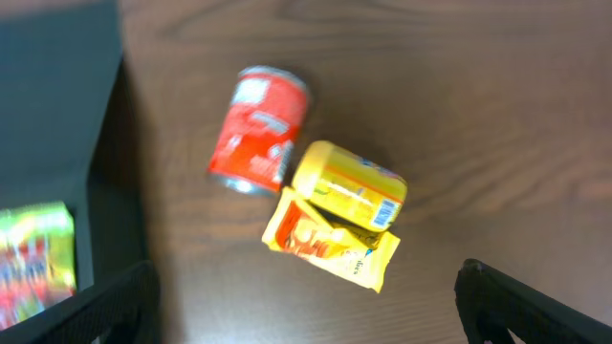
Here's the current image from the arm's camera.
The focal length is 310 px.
Measured against the claw, the yellow snack pack near [349, 253] lies right.
Right now, the red can near [271, 99] is 201 millimeters from the gripper tips.
Aligning the TCP with the yellow can near [347, 185] requires a shift to the right.
The along-axis distance from the fingertips to the yellow can near [347, 185] works out to 160 millimeters.
